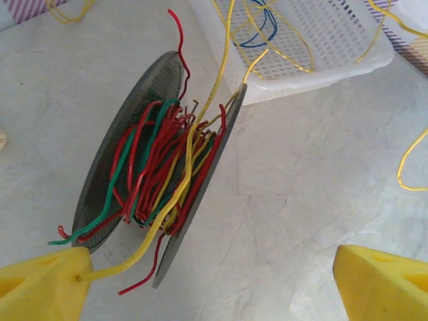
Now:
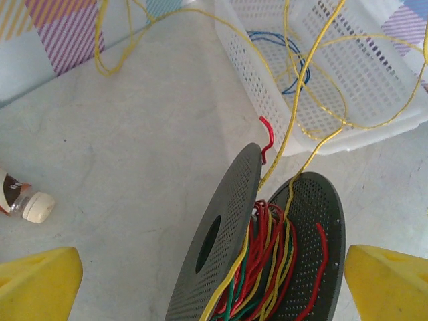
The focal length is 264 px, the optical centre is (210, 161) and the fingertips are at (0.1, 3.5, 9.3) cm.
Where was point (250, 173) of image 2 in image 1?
[152, 69]
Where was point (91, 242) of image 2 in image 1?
[42, 176]
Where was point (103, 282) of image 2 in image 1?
[51, 212]
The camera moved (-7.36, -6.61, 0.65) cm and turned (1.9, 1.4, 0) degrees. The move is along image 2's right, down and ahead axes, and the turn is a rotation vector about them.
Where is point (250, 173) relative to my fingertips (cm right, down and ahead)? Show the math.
Match in image 1: (152, 69)
Lens distortion: small
With the camera's turn undone = (152, 69) rotated by (-1.9, -1.4, 0) degrees = (146, 78)
Shift in x = 146 - 250 = -104 px
Pixels from centre = 146 - 210 = -64 px
Depth = (focal length * move right - pixels from centre * move ahead) / shift = (264 * (-7.36) - (-64) * 0.65) / (-104) = (-1943.04 - (-41.6)) / (-104) = -1901.44 / (-104) = 18.3 cm
Right of the camera = (x - centre x) * depth / focal length = (250 - 210) * 18.3 / 264 = 2.8 cm
Down from the camera = (y - centre y) * depth / focal length = (173 - 161) * 18.3 / 264 = 0.8 cm
Offset = (right, down, depth) - fingertips = (2.8, 0.8, 18.3) - (0.1, 3.5, 9.3) = (2.7, -2.7, 9.0) cm
Between the fingers? no
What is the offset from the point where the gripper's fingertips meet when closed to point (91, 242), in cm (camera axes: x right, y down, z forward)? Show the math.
Match in image 1: (42, 176)
Lens distortion: small
With the camera's turn undone = (42, 176) rotated by (-1.9, -1.4, 0) degrees = (32, 185)
Shift in x = 32 - 91 = -59 px
Pixels from centre = 32 - 210 = -178 px
Depth = (focal length * move right - pixels from centre * move ahead) / shift = (264 * (-7.36) - (-178) * 0.65) / (-59) = (-1943.04 - (-115.7)) / (-59) = -1827.34 / (-59) = 31.0 cm
Right of the camera ≈ -14.1 cm
Down from the camera ≈ 9.7 cm
Offset = (right, down, depth) - fingertips = (-14.1, 9.7, 31.0) - (0.1, 3.5, 9.3) = (-14.2, 6.2, 21.7) cm
Between the fingers? no
